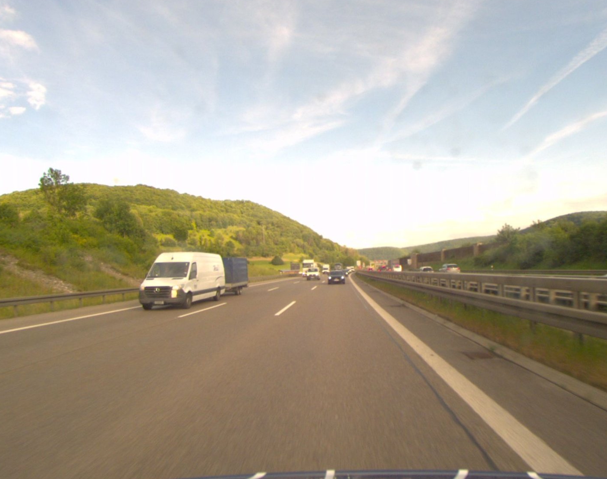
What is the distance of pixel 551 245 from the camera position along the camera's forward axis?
44.8 metres

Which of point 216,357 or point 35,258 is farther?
point 35,258

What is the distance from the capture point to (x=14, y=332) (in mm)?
12383

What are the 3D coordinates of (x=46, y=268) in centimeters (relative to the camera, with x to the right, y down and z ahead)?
(-1785, 216, 2894)

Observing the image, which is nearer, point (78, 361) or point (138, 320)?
point (78, 361)

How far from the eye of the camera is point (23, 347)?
970 centimetres

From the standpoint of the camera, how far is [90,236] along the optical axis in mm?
44439

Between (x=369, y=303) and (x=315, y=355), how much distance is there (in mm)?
10656

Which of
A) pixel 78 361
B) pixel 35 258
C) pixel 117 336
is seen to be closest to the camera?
pixel 78 361

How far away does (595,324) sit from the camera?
8.69 meters

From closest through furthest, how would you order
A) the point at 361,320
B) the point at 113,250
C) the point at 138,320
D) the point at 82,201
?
the point at 361,320 → the point at 138,320 → the point at 113,250 → the point at 82,201

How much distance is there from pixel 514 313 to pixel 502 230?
2889 inches

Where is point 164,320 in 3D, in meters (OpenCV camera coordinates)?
(-4.90, 2.93, 14.26)

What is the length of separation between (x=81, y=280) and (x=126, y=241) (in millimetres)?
18055

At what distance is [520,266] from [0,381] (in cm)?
5343

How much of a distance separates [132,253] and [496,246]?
60268 mm

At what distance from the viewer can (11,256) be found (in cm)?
2906

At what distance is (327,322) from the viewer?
12.0 meters

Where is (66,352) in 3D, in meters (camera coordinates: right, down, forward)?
(-5.19, 2.53, 8.92)

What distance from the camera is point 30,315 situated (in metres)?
18.8

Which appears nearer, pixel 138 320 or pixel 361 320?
pixel 361 320

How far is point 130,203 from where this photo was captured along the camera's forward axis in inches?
2101

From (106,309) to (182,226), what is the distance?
4858cm
